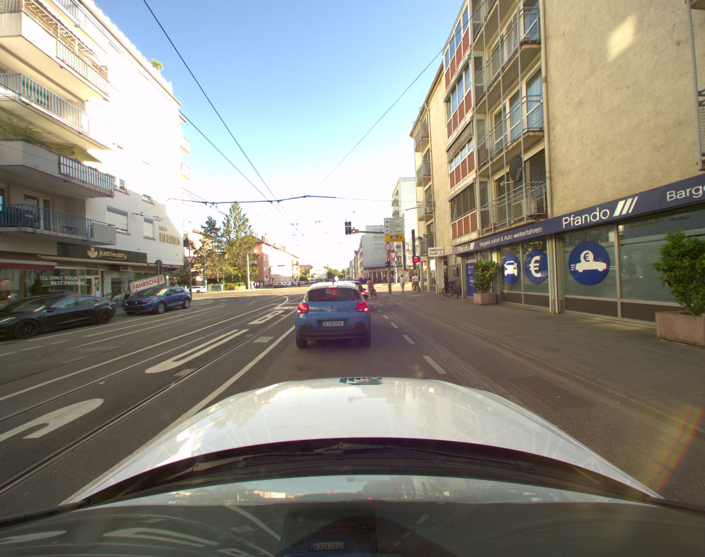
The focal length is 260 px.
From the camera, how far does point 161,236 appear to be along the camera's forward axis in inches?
844

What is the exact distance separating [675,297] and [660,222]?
4.40 m

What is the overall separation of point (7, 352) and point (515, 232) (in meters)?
15.3

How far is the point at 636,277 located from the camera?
609 cm

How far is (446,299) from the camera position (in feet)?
48.3

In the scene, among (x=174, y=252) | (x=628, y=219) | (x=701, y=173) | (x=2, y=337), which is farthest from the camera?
(x=174, y=252)

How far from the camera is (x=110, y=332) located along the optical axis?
9.20 metres

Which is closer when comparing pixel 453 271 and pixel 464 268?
pixel 464 268

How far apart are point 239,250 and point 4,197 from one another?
48543mm

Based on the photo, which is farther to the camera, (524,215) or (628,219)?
(524,215)

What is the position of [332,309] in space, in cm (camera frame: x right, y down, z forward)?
(-55, 69, 573)

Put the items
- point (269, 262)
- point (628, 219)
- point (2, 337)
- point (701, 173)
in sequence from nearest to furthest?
point (701, 173) < point (628, 219) < point (2, 337) < point (269, 262)

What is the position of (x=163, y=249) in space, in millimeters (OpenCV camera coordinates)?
(-15910, -2243, 21682)

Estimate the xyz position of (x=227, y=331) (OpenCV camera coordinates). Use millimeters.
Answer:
(-4095, 1699, 8322)

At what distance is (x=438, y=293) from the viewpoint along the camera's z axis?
18866 millimetres

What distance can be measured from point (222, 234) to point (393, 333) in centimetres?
6296

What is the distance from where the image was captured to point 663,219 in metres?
6.80

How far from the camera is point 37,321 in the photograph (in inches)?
370

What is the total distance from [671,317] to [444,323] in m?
4.79

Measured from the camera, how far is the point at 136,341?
7.26m

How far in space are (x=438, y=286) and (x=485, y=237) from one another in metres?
7.92

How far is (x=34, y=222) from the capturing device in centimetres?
1146

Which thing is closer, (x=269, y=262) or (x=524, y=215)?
(x=524, y=215)
